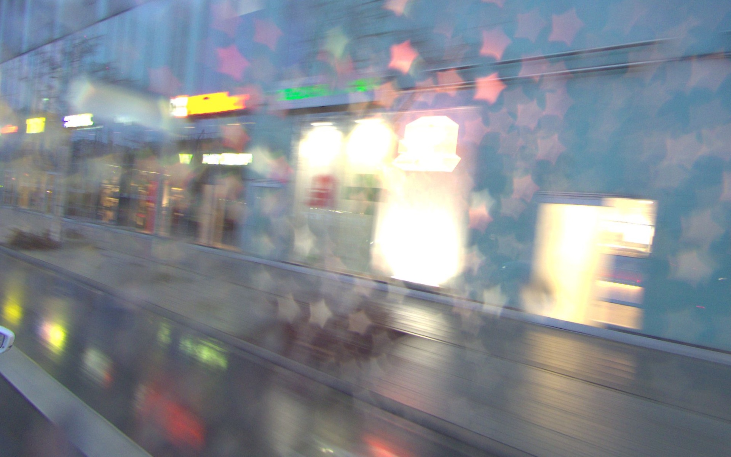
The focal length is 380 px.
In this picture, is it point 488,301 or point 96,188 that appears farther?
point 96,188

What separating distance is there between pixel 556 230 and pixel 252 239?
8.23 metres

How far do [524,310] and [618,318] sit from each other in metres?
1.95

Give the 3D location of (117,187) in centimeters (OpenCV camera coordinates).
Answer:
(-1051, -205, 1579)

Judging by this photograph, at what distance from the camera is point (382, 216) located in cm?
895

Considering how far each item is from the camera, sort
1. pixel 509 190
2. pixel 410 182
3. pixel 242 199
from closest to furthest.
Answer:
pixel 509 190 < pixel 410 182 < pixel 242 199

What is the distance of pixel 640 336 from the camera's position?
6.23 m

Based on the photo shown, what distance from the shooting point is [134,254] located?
1037cm

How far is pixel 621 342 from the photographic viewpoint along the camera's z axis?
6314mm

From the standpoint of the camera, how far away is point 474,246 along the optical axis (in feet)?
25.6

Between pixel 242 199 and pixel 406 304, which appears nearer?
pixel 406 304

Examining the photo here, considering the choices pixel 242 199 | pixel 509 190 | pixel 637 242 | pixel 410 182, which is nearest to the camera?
pixel 637 242

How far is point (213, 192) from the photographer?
12404mm

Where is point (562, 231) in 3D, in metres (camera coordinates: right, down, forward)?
(3.61, -0.13, 6.95)

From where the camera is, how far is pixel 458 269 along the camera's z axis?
7.94 metres

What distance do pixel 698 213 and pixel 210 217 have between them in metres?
12.2

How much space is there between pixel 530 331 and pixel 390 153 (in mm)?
4790

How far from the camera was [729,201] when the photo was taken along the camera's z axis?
5738 mm

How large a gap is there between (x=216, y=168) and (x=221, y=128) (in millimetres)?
1311

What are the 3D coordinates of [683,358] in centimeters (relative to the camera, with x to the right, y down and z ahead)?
(487, 178, 578)

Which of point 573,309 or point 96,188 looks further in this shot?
point 96,188

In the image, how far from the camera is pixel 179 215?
1464 cm

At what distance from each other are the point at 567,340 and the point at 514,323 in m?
0.90
